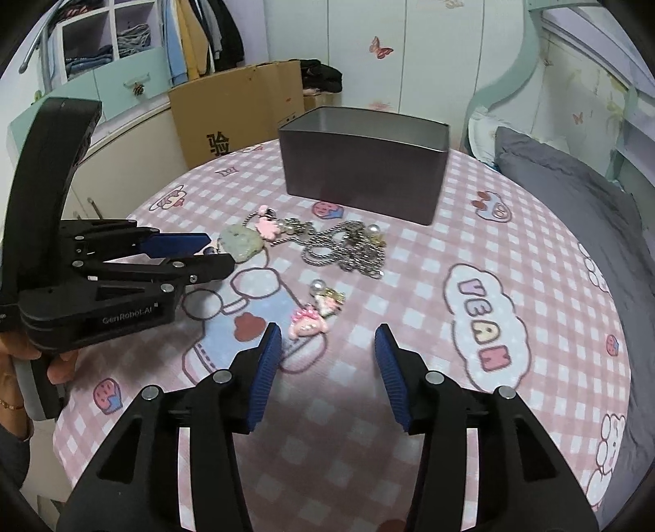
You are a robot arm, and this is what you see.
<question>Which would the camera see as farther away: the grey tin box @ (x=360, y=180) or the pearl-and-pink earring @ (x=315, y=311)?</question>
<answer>The grey tin box</answer>
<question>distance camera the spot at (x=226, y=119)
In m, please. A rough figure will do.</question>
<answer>0.71 m</answer>
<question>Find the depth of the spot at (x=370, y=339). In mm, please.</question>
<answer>135 mm</answer>
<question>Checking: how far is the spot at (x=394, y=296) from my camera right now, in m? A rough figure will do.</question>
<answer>0.15 m</answer>
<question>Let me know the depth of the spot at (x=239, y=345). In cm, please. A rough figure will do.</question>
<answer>13 cm</answer>
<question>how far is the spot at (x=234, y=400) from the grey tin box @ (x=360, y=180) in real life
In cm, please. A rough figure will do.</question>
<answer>18 cm</answer>
